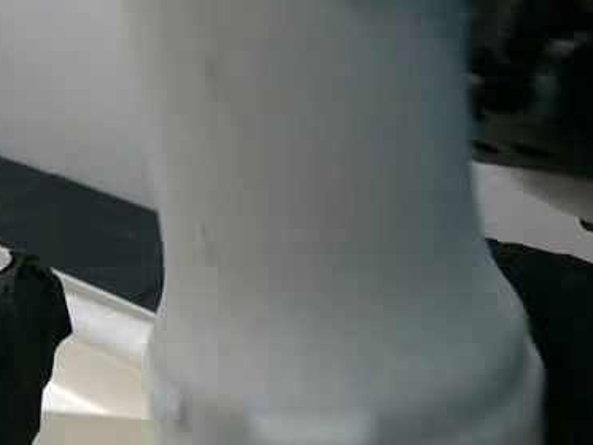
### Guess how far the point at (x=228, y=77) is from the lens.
2.4 inches.

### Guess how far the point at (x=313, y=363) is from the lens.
2.6 inches.

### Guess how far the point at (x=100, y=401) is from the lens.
12.4 inches.

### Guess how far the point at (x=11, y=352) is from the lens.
3.1 inches.

